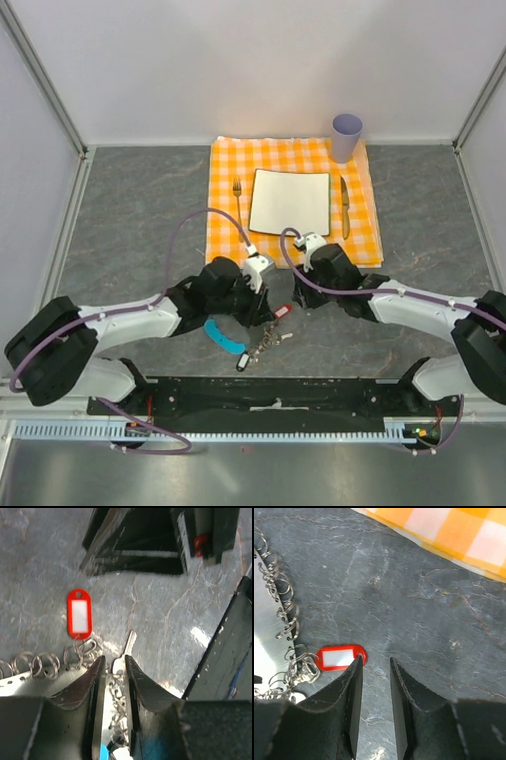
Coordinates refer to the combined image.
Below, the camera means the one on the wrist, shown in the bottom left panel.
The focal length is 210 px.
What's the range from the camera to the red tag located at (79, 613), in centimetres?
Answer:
19.3 centimetres.
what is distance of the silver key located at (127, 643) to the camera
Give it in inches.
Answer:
8.6 inches.
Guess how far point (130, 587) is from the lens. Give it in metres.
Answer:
0.221 metres.
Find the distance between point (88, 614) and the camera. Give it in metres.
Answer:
0.196 metres.
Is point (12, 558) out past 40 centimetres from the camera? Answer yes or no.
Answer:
No.
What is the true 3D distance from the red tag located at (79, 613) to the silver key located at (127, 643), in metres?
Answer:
0.060 metres.
